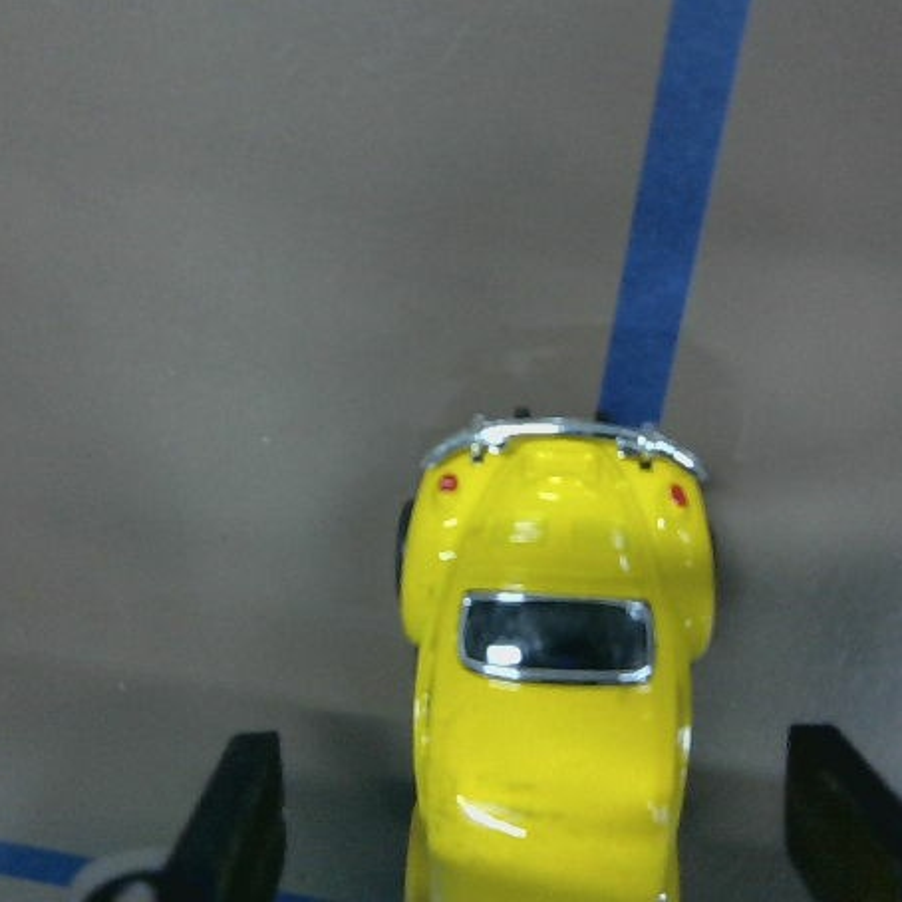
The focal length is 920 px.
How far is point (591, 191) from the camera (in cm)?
13.4
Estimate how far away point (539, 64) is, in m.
0.13
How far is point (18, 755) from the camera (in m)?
0.18
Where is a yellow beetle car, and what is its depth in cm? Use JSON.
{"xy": [557, 569], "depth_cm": 12.6}
